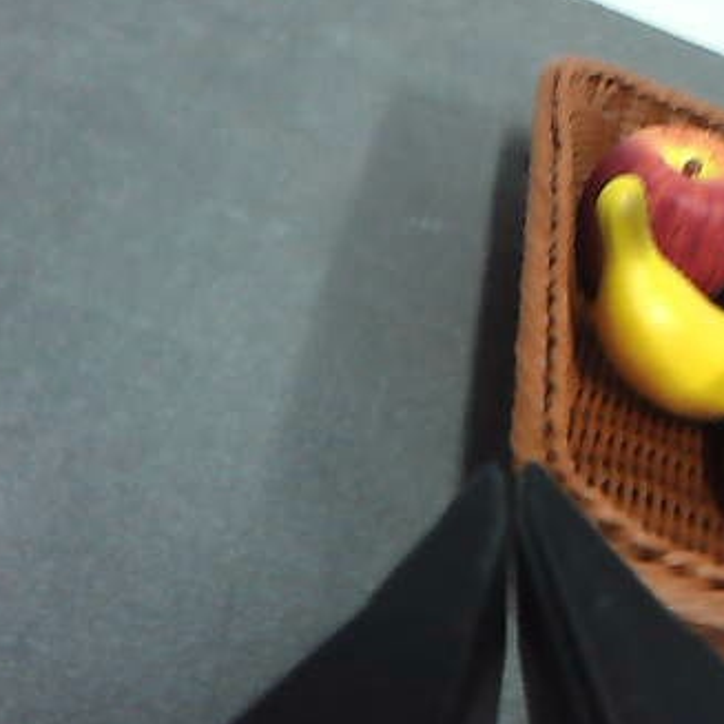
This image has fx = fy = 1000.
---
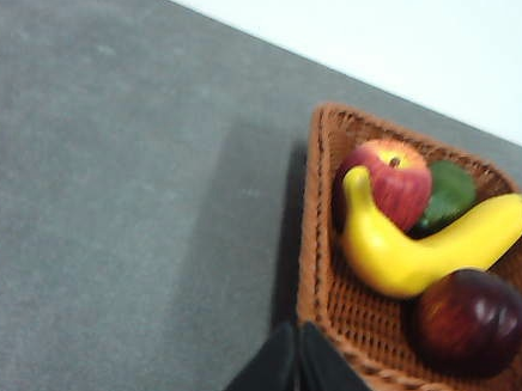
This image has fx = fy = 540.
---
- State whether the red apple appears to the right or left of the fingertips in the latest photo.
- right
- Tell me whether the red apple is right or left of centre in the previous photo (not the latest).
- right
